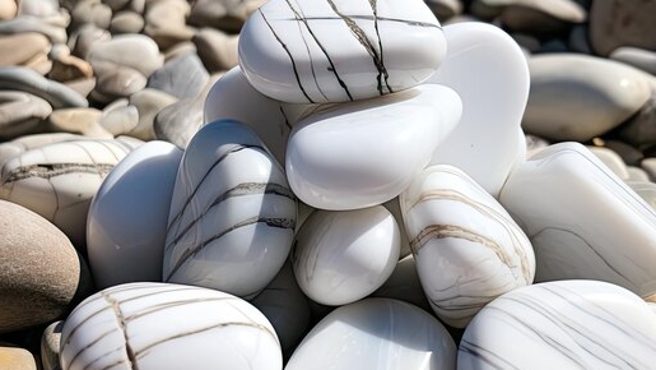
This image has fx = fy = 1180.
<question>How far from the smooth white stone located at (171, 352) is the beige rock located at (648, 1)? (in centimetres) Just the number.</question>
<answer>52.8</answer>
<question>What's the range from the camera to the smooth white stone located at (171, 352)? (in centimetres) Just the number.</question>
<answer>38.8</answer>
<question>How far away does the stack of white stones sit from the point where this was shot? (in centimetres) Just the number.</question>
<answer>41.2</answer>
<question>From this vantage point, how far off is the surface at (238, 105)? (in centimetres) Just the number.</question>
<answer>47.8</answer>
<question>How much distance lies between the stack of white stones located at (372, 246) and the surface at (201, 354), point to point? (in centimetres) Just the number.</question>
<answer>7.0</answer>
